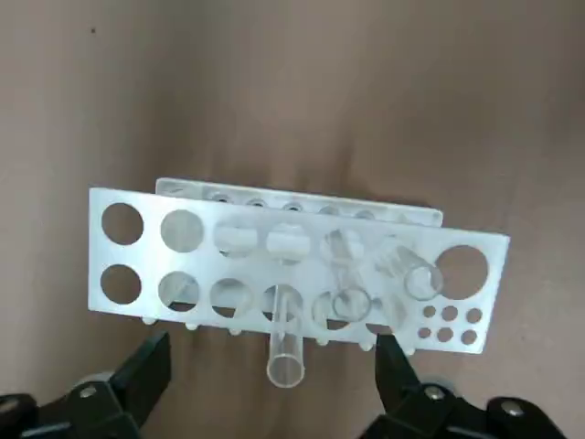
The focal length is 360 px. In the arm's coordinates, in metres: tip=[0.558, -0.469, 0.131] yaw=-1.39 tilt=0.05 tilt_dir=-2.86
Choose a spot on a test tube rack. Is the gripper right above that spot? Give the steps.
Test tube rack: pixel (296, 266)
Going straight down, the gripper lands at: (278, 316)
Gap right in the image ~ 0.009 m
Gap up in the image ~ 0.023 m
Image right, in the arm's axes = (cos(yaw), sin(yaw)) = (cos(-1.39), sin(-1.39)) = (0.180, -0.984)
Image up, in the arm's axes = (-sin(yaw), cos(yaw)) = (0.984, 0.180)
Move = gap right * image right + gap up * image up = 0.009 * (0.180, -0.984) + 0.023 * (0.984, 0.180) = (0.024, -0.005) m
Target = tip + move = (0.558, -0.469) + (0.024, -0.005) = (0.582, -0.474) m
Distance to move = sqrt(0.024**2 + (-0.005)**2) = 0.025 m
Lined up (within 0.02 m)? 0.025 >= 0.02, so no
